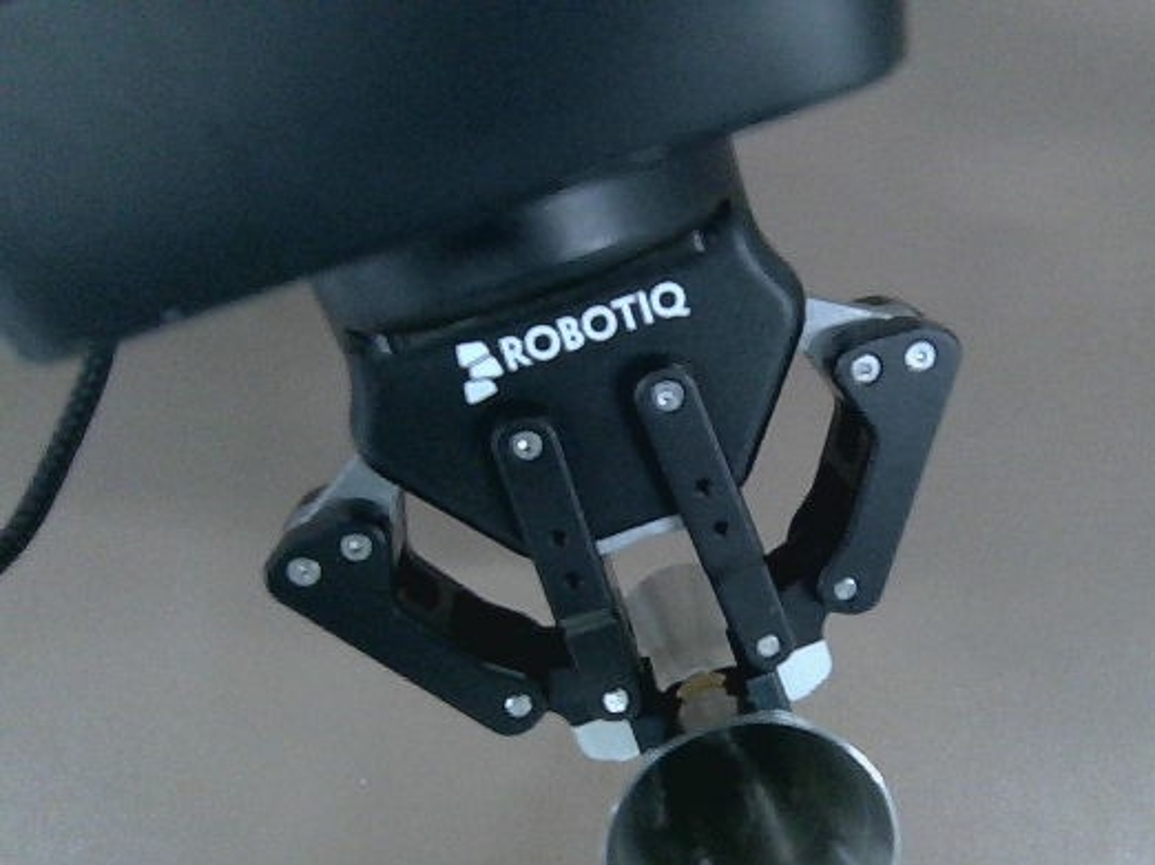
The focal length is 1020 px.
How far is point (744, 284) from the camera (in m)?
0.168
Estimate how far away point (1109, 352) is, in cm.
38.4
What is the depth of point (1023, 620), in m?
0.378
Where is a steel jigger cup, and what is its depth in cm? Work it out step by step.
Position in the image: (760, 801)
Edges: (604, 861), (888, 794)
Span in pixels = √((888 - 604)² + (861 - 794)²) = 292 px
Real span ≈ 4.6 cm
Distance from the camera = focal length · real span / span in pixels = 1020 · 4.6 / 292 = 16.1 cm
